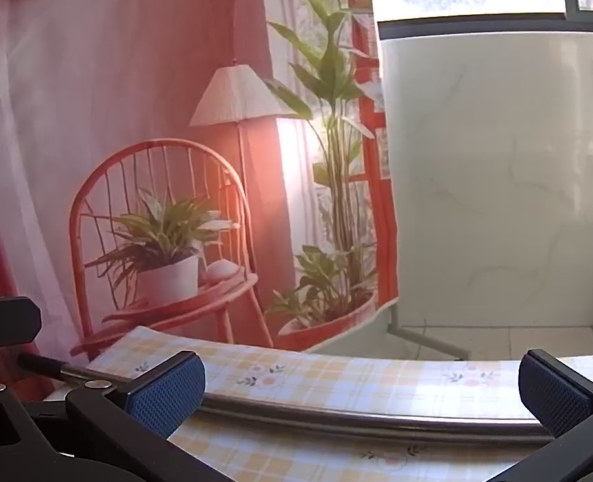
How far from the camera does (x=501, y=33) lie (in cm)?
123.8

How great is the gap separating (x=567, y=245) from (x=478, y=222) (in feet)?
0.994

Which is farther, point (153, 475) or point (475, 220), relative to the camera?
point (475, 220)

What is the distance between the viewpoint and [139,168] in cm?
88.9

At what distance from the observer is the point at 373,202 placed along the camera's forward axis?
4.289ft

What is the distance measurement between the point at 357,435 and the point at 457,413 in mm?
116

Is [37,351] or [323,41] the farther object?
[323,41]

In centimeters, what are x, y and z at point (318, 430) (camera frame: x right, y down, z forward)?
(2.1, 20.8, 50.4)

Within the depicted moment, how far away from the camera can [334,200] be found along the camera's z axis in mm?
1226

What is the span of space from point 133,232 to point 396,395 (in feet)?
1.950

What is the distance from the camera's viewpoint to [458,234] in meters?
1.456

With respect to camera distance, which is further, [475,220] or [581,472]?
[475,220]

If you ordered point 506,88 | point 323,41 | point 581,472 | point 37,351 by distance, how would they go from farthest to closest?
point 506,88, point 323,41, point 37,351, point 581,472

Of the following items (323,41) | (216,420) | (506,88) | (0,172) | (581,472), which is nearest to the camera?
(581,472)

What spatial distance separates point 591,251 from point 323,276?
864mm

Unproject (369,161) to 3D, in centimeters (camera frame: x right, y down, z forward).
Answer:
(19.6, -21.4, 128.6)

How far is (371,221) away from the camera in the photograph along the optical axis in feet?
4.318

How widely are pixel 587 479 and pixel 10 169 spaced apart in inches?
34.59

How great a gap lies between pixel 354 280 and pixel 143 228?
0.617m

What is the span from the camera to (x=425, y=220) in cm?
147.5

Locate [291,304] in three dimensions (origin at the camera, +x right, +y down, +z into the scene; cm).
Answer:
(-1.3, 15.7, 119.6)

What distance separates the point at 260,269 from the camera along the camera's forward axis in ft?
3.665

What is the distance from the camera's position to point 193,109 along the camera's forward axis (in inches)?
36.95
